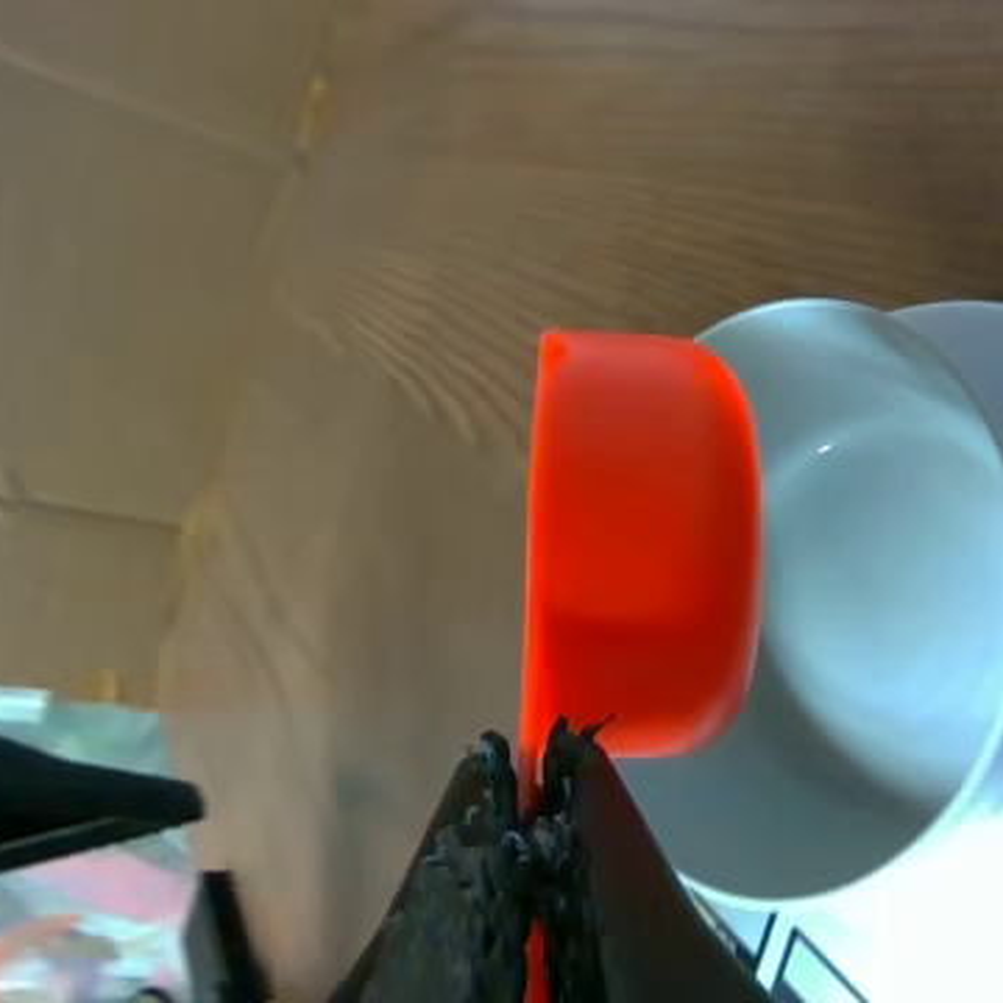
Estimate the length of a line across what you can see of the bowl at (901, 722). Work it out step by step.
Actual size ≈ 10.2 cm
Opposite edges: (822, 892), (923, 341)
Apparent size = sqrt((923 - 822)^2 + (892 - 341)^2) = 560 px
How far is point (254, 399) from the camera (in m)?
0.824
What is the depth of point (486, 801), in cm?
8.4
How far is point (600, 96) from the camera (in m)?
0.421
